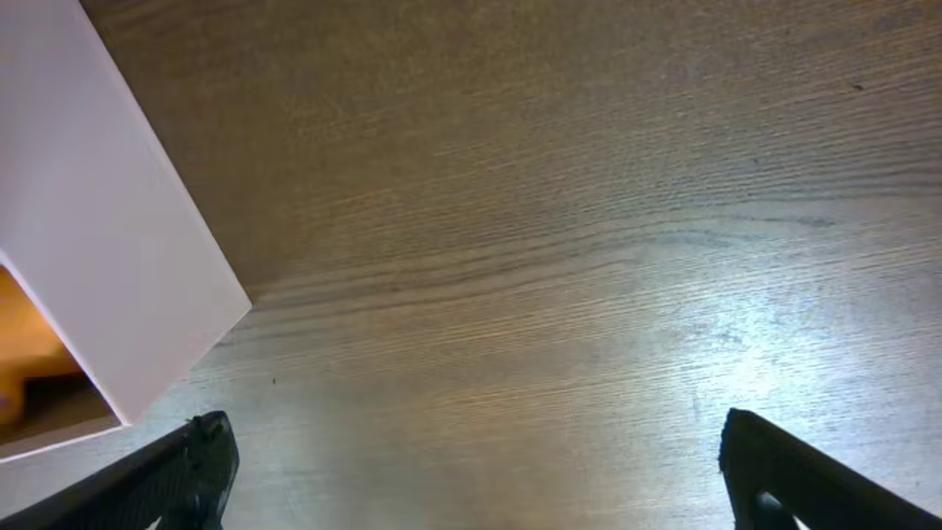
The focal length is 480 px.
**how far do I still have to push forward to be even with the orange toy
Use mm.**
122mm

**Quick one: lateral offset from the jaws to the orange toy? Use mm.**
left by 216mm

